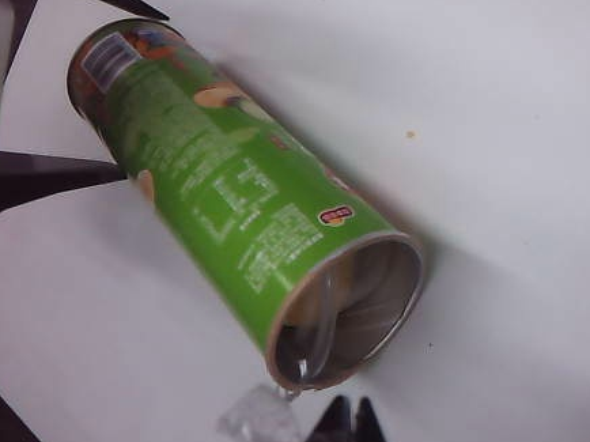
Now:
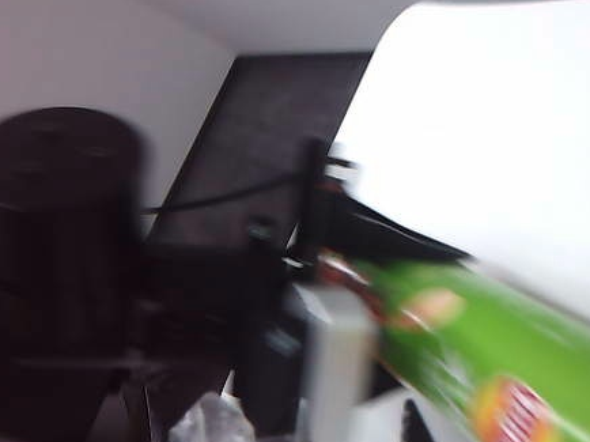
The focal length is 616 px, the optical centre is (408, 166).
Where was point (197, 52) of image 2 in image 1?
out of view
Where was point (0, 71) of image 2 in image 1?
out of view
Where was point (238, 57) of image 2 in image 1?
out of view
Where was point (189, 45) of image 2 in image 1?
out of view
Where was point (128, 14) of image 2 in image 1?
out of view
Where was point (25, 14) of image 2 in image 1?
out of view
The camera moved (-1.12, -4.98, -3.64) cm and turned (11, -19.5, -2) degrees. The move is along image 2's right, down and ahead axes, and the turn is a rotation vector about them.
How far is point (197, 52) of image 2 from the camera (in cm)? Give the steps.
Match in image 1: out of view, so can't triangulate
Depth ≈ 264.0 cm
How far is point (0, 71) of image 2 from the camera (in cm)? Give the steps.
Match in image 1: out of view, so can't triangulate
Depth ≈ 218.8 cm
